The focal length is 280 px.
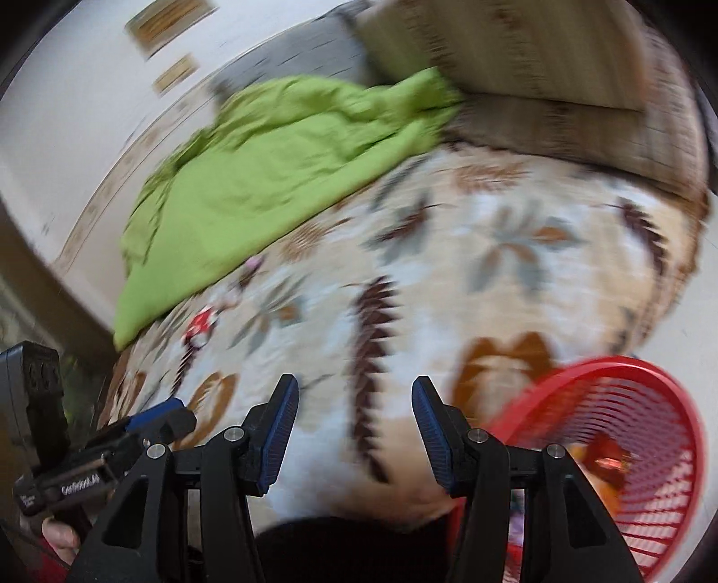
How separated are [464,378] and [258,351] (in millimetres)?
276

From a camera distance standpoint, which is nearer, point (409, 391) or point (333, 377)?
point (409, 391)

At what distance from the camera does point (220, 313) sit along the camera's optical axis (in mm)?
518

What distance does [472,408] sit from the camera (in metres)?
0.194

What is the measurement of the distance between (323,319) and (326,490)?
8.04 inches

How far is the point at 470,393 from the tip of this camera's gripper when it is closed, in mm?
121

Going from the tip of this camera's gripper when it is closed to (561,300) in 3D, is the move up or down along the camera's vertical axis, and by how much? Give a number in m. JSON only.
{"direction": "up", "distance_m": 0.045}

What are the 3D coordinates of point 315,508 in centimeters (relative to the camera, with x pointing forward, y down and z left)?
(19.9, 17.8, 3.5)

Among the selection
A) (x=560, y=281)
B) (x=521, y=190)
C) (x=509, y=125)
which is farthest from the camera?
(x=509, y=125)

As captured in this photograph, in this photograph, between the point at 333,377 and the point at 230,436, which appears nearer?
the point at 230,436

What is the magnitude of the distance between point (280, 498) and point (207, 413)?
0.592ft

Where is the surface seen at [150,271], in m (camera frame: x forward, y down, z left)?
(0.645, -0.112, 0.602)

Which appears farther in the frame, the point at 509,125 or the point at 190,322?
the point at 190,322

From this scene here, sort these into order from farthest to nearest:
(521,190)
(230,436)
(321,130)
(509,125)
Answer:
(321,130) → (509,125) → (521,190) → (230,436)

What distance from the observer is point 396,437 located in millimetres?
207

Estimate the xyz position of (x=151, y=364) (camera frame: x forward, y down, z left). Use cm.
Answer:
(53.9, 13.5, 50.1)

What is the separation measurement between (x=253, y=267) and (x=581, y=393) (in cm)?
60.4

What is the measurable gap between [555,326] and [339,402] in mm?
210

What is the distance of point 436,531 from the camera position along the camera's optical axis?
149 millimetres

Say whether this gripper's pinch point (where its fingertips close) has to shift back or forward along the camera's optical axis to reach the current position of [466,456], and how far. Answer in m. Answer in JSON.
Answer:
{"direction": "back", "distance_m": 0.063}

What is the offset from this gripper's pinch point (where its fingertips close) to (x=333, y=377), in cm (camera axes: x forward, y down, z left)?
(14.1, 3.2, 2.2)

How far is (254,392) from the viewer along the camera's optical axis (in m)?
0.312

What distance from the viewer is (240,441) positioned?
7.4cm

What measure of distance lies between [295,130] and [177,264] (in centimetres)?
49.6

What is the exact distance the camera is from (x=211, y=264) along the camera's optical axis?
2.055 feet

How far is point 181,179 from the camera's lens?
0.664m

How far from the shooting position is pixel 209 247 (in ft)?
2.053
